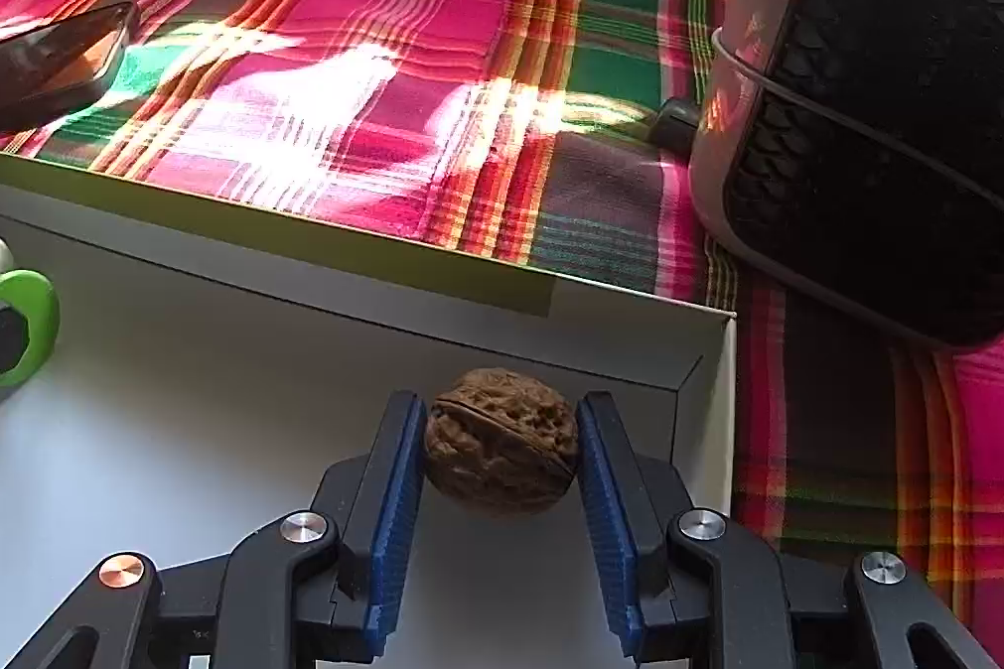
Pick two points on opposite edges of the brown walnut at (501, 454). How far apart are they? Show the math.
Actual span ~ 2.7 cm
Opposite edges: (501, 368), (501, 512)
Span in pixels = 512 - 368 = 144 px
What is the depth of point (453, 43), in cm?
23.5
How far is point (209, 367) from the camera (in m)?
0.140
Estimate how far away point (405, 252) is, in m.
0.125
